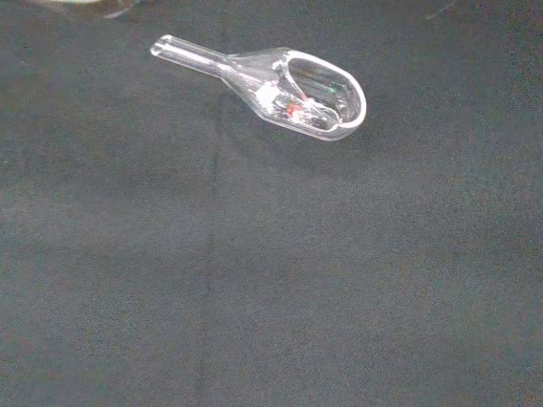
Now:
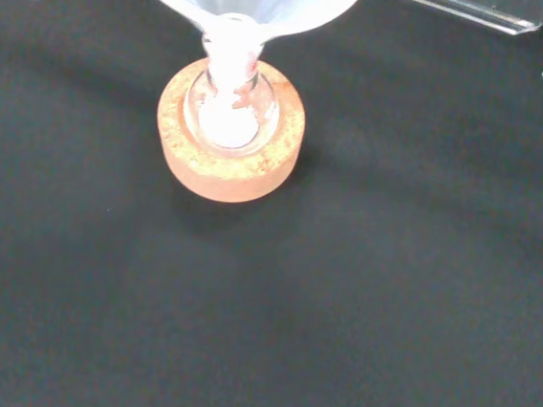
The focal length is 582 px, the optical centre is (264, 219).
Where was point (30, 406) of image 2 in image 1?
out of view
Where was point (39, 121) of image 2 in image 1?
out of view
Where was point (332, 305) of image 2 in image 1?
out of view
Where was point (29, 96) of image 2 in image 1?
out of view
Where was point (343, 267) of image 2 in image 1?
out of view
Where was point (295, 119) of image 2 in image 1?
out of view
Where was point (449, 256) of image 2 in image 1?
[33, 323]
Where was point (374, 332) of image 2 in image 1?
out of view
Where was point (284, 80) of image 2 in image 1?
out of view
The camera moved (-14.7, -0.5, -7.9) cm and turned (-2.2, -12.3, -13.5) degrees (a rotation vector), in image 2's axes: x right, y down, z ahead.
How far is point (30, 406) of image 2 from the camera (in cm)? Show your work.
Same point in image 1: out of view, so can't triangulate
Depth by eye ≈ 27.5 cm
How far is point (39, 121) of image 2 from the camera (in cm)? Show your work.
Same point in image 1: out of view, so can't triangulate
Depth by eye ≈ 33.1 cm
